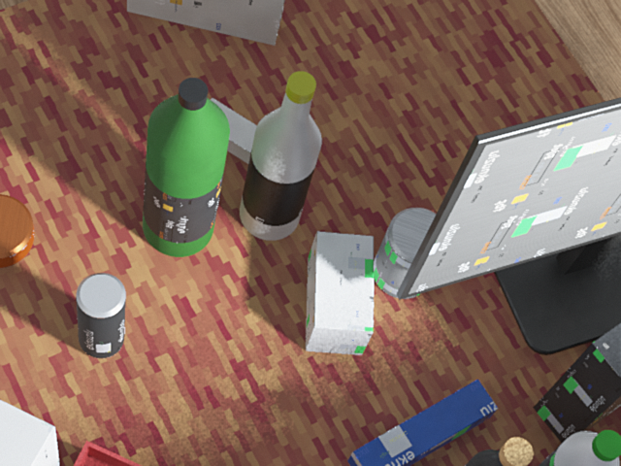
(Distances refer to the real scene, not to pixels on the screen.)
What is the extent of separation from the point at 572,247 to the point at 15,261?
25.83 inches

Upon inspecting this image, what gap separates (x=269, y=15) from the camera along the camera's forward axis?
5.512 feet

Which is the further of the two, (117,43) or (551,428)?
(117,43)

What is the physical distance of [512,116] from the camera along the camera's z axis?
1.741 meters

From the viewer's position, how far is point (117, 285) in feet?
4.629

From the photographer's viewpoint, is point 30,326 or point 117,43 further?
point 117,43

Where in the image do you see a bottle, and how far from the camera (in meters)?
(183, 170), 1.387 meters

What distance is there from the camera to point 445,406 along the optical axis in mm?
1505

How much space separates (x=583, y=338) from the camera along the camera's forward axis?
1.600 metres

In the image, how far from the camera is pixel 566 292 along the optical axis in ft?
5.331

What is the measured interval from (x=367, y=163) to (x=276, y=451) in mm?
404

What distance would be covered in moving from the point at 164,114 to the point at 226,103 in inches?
13.02

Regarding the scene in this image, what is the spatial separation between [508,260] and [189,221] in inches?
14.47

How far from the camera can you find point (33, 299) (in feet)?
5.029

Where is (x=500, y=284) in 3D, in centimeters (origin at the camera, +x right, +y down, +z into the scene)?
(23.7, 6.5, 162.4)

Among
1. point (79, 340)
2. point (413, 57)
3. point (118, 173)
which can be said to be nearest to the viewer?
point (79, 340)

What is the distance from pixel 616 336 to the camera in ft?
4.516

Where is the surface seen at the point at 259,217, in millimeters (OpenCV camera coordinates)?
(-61, -18, 1564)

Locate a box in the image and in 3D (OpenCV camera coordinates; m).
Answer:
[340,293], at (0.034, 0.070, 1.507)
